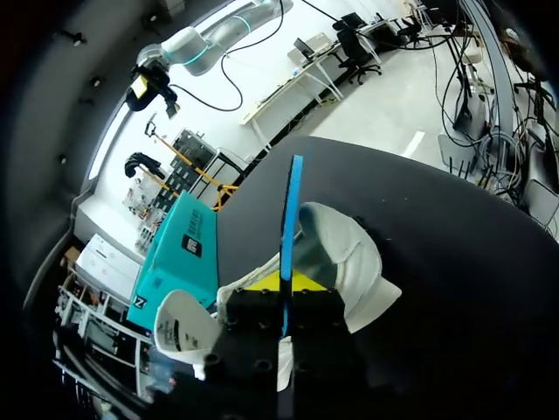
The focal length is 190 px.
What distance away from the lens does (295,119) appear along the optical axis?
3.118 meters

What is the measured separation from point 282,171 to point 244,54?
10.032 feet

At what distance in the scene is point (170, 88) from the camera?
283 millimetres

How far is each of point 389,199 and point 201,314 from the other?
24.5cm

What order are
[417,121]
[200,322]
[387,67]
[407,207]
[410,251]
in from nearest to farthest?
[200,322], [410,251], [407,207], [417,121], [387,67]

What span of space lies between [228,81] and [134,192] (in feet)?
8.449

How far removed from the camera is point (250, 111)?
271.7 centimetres

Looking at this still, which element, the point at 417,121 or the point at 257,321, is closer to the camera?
the point at 257,321

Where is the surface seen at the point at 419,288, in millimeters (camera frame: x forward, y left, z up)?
(124, -124, -78)

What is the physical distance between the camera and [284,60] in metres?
2.537

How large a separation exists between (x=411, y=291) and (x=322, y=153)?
0.324 m

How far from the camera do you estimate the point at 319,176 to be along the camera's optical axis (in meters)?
0.344

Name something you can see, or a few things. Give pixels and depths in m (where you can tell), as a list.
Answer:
- insole (290, 219)
- shoe (349, 262): 0.107 m

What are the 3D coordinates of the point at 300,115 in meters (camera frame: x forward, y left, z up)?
(3.110, -0.276, 1.637)

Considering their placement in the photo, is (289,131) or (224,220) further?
(289,131)

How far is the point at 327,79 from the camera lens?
253.2 centimetres

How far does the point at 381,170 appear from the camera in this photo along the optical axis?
0.244 m

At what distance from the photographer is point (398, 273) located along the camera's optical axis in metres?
0.149
